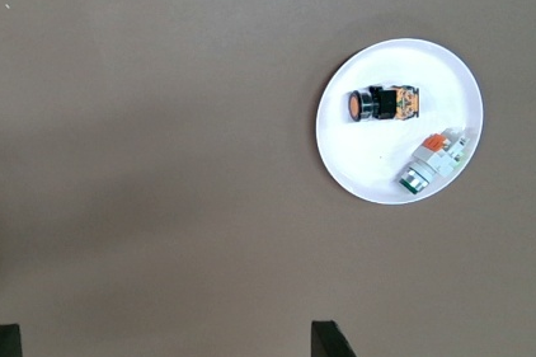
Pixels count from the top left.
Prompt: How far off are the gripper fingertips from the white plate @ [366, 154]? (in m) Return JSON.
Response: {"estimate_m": 0.45}

